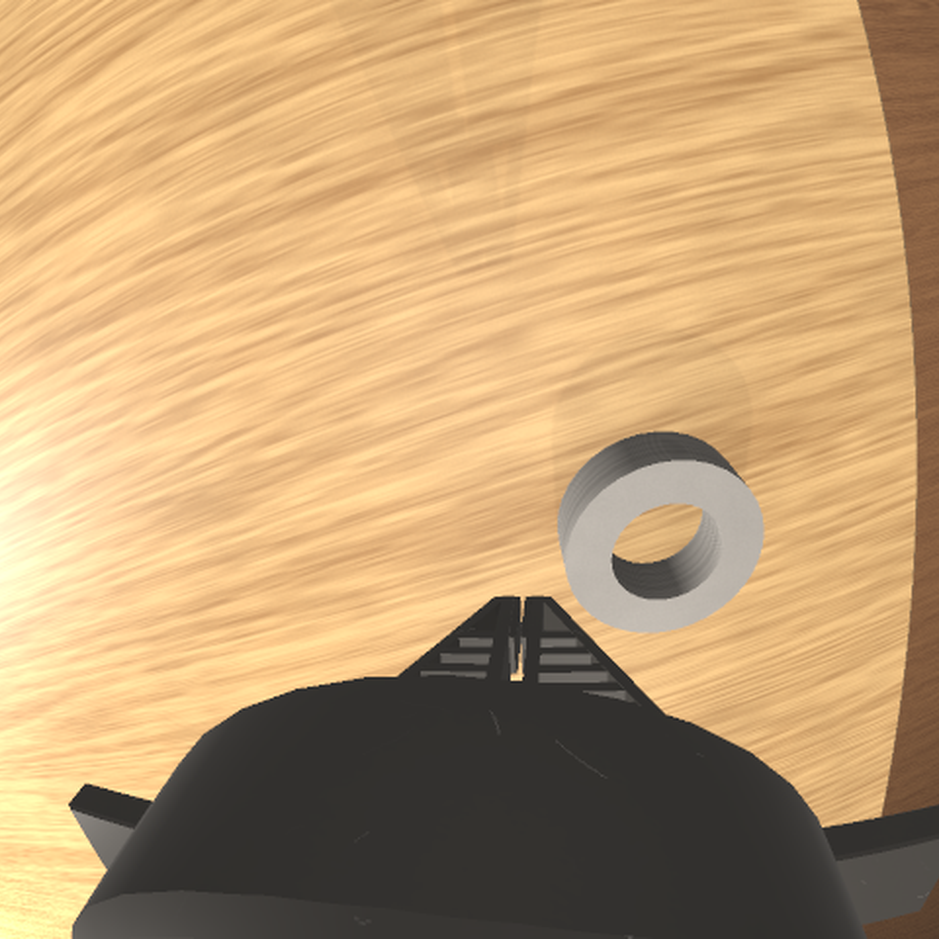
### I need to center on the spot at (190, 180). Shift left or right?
Left

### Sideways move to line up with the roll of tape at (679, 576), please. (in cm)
Right: 4.4 centimetres

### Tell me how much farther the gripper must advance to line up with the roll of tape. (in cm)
Around 4.4 centimetres

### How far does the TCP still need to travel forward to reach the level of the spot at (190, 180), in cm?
Around 1.8 centimetres

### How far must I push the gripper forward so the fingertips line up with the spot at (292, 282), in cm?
Around 2.7 centimetres

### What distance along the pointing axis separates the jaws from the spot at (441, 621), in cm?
Around 4.9 centimetres

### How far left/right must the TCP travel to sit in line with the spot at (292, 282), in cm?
Left: 5.9 centimetres

